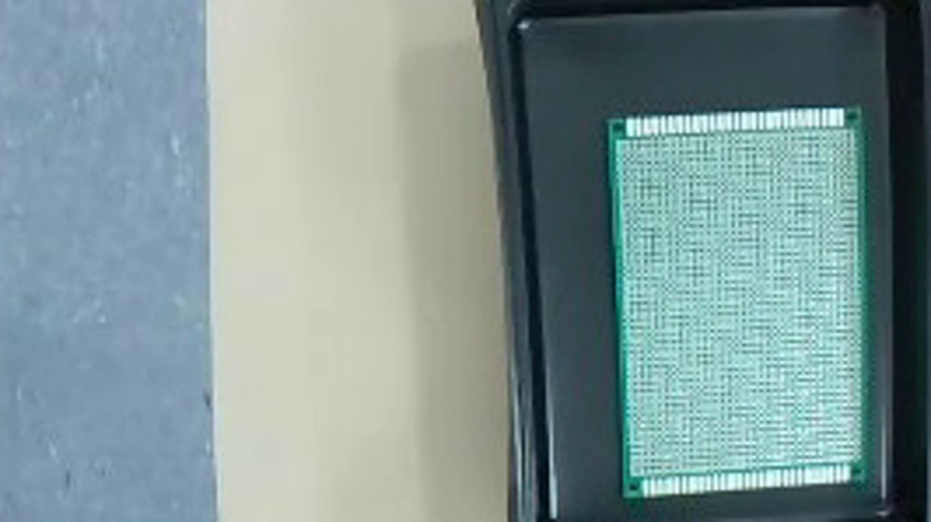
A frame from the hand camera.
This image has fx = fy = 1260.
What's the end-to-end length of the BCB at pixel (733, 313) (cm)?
Approx. 11.9 cm
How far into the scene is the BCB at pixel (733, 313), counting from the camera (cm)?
Approx. 38.3 cm
